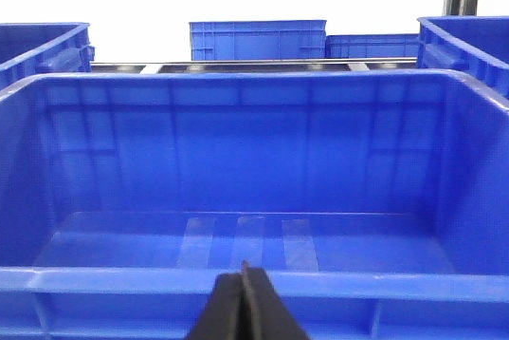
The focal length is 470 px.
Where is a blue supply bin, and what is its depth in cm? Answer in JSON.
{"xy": [218, 41], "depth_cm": 148.4}
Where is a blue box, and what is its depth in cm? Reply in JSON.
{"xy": [373, 46], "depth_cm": 179.4}
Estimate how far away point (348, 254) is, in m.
0.462
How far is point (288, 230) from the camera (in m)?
0.498
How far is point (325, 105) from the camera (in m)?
0.470
